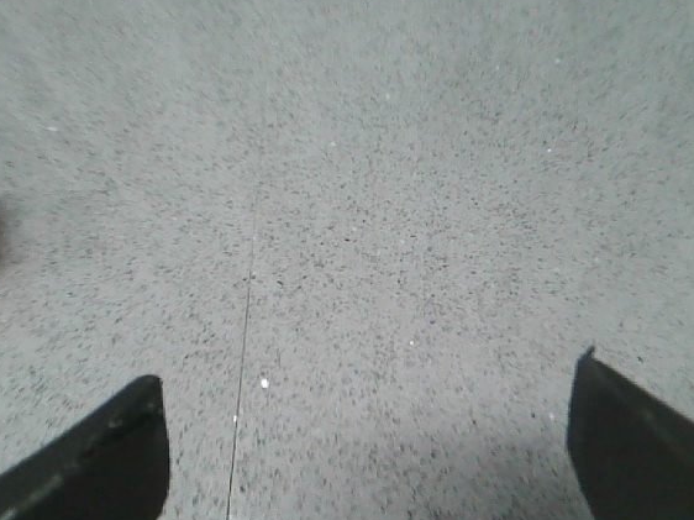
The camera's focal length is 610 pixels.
Query: What's the camera depth reading for the spot at pixel column 271, row 267 (millimetres)? Roughly is fine.
Result: 373
Query: please estimate depth for the spot at pixel column 240, row 377
Use millimetres. Roughly is fine.
Result: 337
Query: What's the range from the camera to the spot at pixel column 205, row 373 (millimetres)? Roughly is fine.
Result: 340
